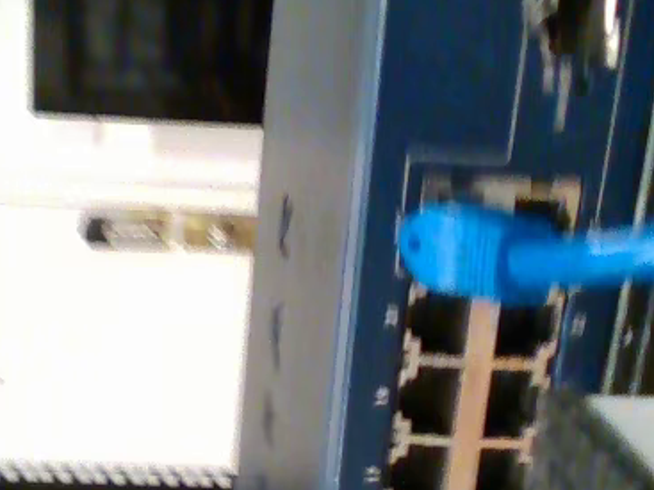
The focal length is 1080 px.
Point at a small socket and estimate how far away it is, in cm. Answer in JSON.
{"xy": [430, 396], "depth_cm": 18.1}
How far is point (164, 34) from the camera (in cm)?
261.1
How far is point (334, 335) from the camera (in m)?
0.184
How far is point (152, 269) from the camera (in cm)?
284.6
